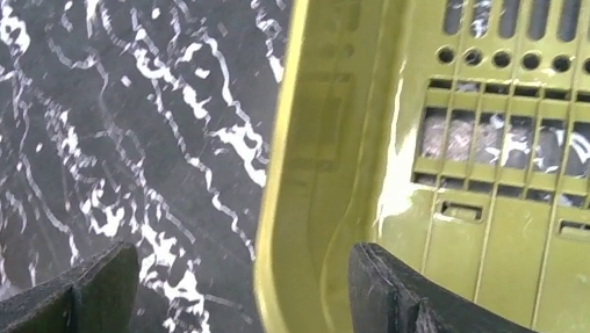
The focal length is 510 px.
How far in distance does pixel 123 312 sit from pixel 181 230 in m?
0.25

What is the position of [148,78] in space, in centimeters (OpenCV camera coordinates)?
(-11.7, -7.0, 39.9)

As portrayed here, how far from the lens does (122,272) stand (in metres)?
0.13

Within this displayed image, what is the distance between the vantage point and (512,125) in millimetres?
302

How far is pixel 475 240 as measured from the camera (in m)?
0.30

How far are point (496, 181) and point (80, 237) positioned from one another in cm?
31.6

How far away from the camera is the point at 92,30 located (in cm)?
42.0

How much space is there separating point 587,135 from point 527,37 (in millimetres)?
65

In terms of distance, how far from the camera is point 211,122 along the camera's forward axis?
37.8 cm

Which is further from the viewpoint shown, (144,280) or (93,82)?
(93,82)

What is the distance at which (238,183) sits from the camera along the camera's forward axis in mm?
367

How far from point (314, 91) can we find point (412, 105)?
133mm

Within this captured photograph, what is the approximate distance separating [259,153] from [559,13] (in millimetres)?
204

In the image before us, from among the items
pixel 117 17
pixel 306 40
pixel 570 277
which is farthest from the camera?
pixel 117 17

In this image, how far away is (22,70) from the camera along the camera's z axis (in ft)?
1.44

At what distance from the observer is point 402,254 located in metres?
0.31

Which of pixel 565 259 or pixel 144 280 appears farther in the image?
pixel 144 280

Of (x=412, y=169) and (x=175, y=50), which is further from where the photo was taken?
(x=175, y=50)

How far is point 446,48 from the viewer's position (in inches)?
12.50

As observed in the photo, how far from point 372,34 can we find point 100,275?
242 mm

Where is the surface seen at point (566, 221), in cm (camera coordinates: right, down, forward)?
(15.0, 3.1, 28.4)

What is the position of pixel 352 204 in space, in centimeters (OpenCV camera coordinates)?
(3.5, 2.4, 31.3)

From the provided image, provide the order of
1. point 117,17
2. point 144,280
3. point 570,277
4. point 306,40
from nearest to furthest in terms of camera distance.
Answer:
point 306,40, point 570,277, point 144,280, point 117,17
